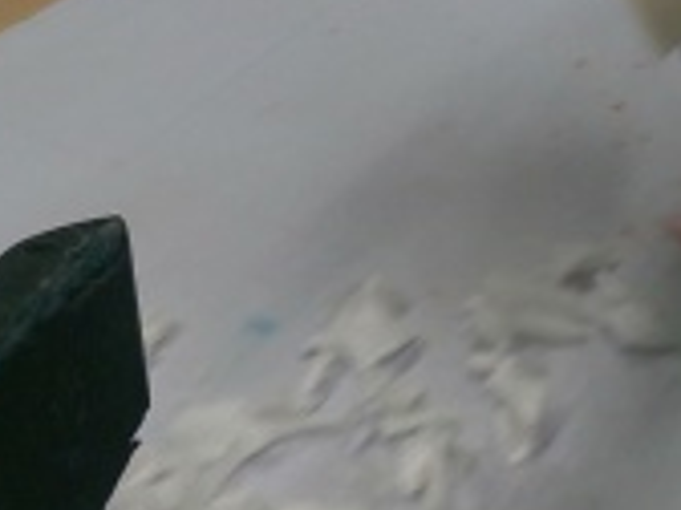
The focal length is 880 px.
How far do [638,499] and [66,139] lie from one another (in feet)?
0.95

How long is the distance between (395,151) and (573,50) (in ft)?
0.37

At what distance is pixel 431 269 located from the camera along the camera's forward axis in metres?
0.31

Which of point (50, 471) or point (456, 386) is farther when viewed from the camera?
point (456, 386)

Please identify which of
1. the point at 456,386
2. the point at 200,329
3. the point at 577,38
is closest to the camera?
the point at 456,386

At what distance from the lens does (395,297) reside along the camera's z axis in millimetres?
298

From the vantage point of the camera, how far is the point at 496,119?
14.76 inches

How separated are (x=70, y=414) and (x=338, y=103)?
1.060 feet

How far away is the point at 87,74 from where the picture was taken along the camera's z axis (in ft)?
1.46

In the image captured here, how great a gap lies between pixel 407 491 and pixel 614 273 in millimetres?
111

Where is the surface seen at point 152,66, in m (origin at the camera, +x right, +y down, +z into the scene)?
(-0.090, -0.091, 0.445)

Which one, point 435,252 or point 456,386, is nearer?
point 456,386

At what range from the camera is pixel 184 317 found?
0.30 m

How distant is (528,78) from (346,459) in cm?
22.1

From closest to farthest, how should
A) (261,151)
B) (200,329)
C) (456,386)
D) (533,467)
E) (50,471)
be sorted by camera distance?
(50,471) < (533,467) < (456,386) < (200,329) < (261,151)

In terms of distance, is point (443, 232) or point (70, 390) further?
point (443, 232)

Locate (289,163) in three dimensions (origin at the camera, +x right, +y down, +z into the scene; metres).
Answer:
(-0.020, -0.037, 0.367)

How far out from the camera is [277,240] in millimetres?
329

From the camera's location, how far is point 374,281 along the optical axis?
30.6 cm

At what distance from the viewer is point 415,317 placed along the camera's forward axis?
0.29m

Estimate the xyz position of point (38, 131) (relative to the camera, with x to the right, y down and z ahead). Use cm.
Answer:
(-13.4, -5.4, 41.0)

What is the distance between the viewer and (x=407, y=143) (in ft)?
1.21

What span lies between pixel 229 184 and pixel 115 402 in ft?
0.87
